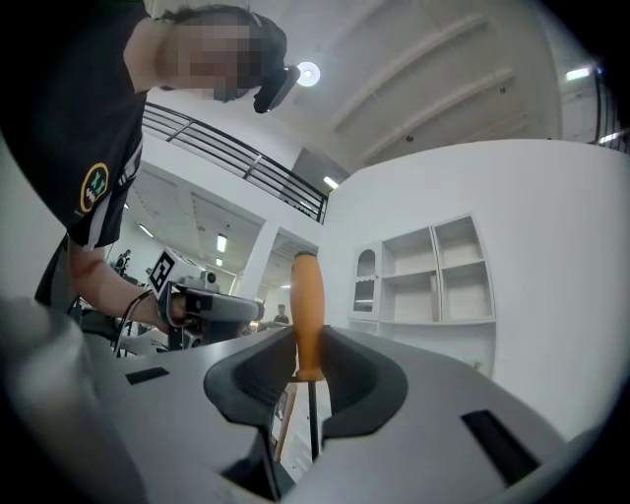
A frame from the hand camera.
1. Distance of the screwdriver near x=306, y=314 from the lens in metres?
0.10 m
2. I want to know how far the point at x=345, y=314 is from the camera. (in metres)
1.47 m
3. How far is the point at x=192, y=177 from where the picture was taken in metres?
1.52 m
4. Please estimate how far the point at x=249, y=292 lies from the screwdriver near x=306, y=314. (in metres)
1.83 m
